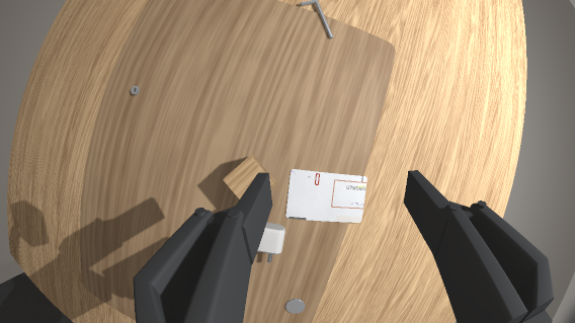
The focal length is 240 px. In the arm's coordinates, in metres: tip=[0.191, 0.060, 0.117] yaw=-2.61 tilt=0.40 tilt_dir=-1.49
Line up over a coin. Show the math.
Coin: pixel (295, 306)
Going straight down, the gripper lands at: (311, 173)
Gap right in the picture ≈ -0.023 m
Gap up in the picture ≈ -0.167 m
Picture right, in the arm's axes = (cos(yaw), sin(yaw)) = (cos(-2.61), sin(-2.61)) = (-0.862, -0.507)
Picture up, in the arm's axes = (-sin(yaw), cos(yaw)) = (0.507, -0.862)
Move = gap right · picture right + gap up · picture up = -0.023 · (-0.862, -0.507) + (-0.167) · (0.507, -0.862) = (-0.065, 0.156) m
New position = tip + move = (0.191, 0.060) + (-0.065, 0.156) = (0.126, 0.216) m
Distance to move = √((-0.065)² + 0.156²) = 0.169 m
Lined up before the move (within 0.02 m)? 0.169 ≥ 0.02, so no
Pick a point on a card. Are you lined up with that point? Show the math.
Card: pixel (326, 196)
Going straight down, the gripper lands at: (311, 173)
Gap right in the picture ≈ 0.017 m
Gap up in the picture ≈ -0.027 m
Picture right, in the arm's axes = (cos(yaw), sin(yaw)) = (cos(-2.61), sin(-2.61)) = (-0.862, -0.507)
Picture up, in the arm's axes = (-sin(yaw), cos(yaw)) = (0.507, -0.862)
Move = gap right · picture right + gap up · picture up = 0.017 · (-0.862, -0.507) + (-0.027) · (0.507, -0.862) = (-0.028, 0.015) m
New position = tip + move = (0.191, 0.060) + (-0.028, 0.015) = (0.163, 0.075) m
Distance to move = √((-0.028)² + 0.015²) = 0.032 m
Lined up (within 0.02 m)? 0.032 ≥ 0.02, so no
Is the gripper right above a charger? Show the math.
Charger: pixel (272, 240)
Going straight down, the gripper lands at: (311, 173)
Gap right in the picture ≈ -0.042 m
Gap up in the picture ≈ -0.066 m
Picture right, in the arm's axes = (cos(yaw), sin(yaw)) = (cos(-2.61), sin(-2.61)) = (-0.862, -0.507)
Picture up, in the arm's axes = (-sin(yaw), cos(yaw)) = (0.507, -0.862)
Move = gap right · picture right + gap up · picture up = -0.042 · (-0.862, -0.507) + (-0.066) · (0.507, -0.862) = (0.003, 0.078) m
New position = tip + move = (0.191, 0.060) + (0.003, 0.078) = (0.194, 0.138) m
Distance to move = √(0.003² + 0.078²) = 0.078 m
Lined up (within 0.02 m)? 0.078 ≥ 0.02, so no
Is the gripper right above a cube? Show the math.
Cube: pixel (245, 175)
Going straight down, the gripper lands at: (311, 173)
Gap right in the picture ≈ -0.064 m
Gap up in the picture ≈ 0.001 m
Picture right, in the arm's axes = (cos(yaw), sin(yaw)) = (cos(-2.61), sin(-2.61)) = (-0.862, -0.507)
Picture up, in the arm's axes = (-sin(yaw), cos(yaw)) = (0.507, -0.862)
Move = gap right · picture right + gap up · picture up = -0.064 · (-0.862, -0.507) + 0.001 · (0.507, -0.862) = (0.056, 0.032) m
New position = tip + move = (0.191, 0.060) + (0.056, 0.032) = (0.247, 0.092) m
Distance to move = √(0.056² + 0.032²) = 0.064 m
Lined up (within 0.02 m)? 0.064 ≥ 0.02, so no
